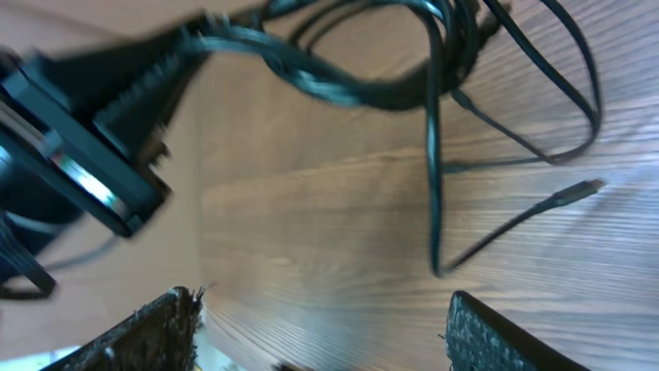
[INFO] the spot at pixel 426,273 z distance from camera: 16.1 in.
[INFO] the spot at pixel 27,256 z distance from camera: 5.9 in.
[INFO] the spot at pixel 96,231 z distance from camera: 31.9 in.
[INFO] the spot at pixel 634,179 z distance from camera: 10.5 in.
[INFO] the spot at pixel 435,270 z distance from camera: 15.8 in.
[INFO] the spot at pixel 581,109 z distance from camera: 11.6 in.
